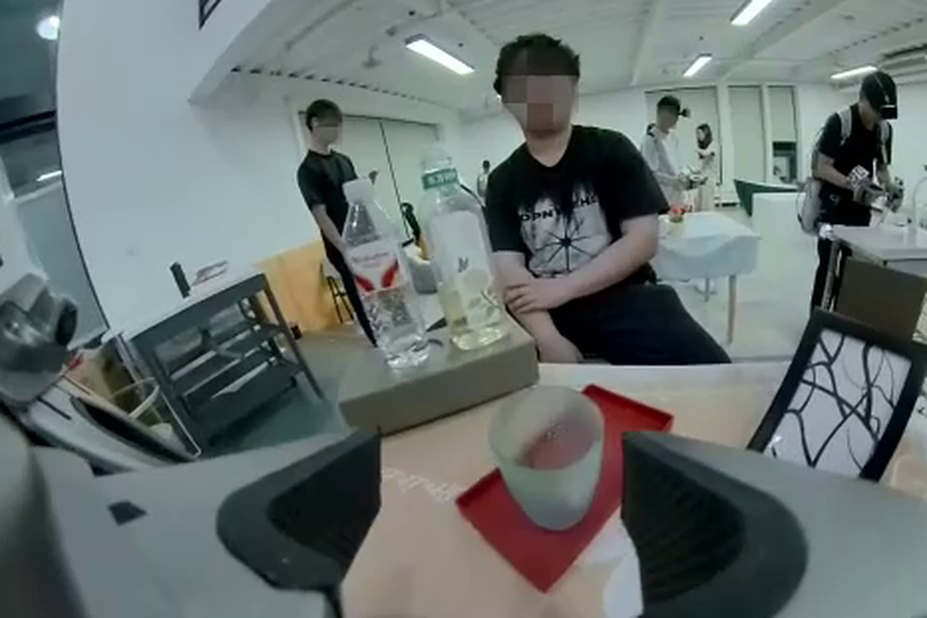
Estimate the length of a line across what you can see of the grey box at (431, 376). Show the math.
Physical span ~ 23.3 cm
Edge pixels: (338, 403), (533, 347)
Span in the image = sqrt((533 - 338)**2 + (403 - 347)**2) = 203 px
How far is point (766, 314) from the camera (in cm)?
173.7
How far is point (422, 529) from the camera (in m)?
0.21
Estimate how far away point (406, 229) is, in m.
4.02
